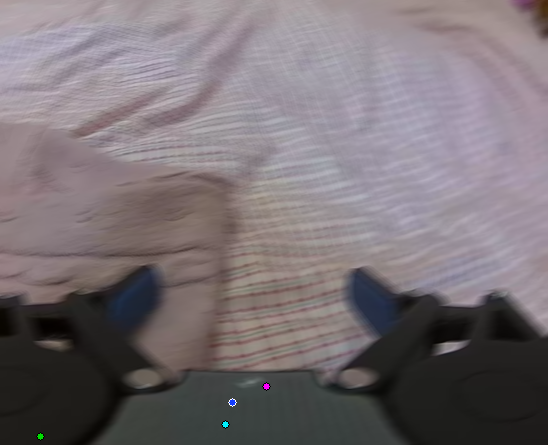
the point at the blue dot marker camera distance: 2.3 inches
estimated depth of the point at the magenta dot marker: 2.5 inches
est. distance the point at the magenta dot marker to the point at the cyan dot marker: 0.5 inches
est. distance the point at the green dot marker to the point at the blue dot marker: 1.4 inches
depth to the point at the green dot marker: 1.6 inches
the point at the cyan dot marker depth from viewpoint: 2.1 inches
